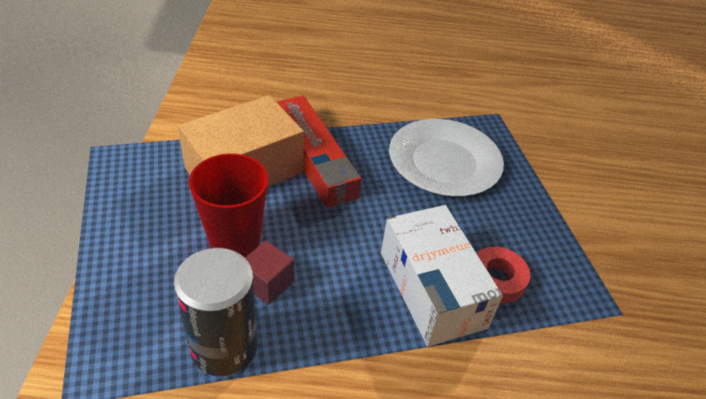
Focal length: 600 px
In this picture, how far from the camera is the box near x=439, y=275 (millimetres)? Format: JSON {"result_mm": 602}
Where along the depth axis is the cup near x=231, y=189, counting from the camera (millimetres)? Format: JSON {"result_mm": 673}
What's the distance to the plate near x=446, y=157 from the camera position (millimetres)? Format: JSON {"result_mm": 818}
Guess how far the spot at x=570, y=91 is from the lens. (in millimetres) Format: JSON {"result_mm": 961}
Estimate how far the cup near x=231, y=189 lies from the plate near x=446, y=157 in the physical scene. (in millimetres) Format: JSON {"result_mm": 307}
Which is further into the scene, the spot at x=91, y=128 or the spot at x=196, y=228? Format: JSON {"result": "spot at x=91, y=128"}
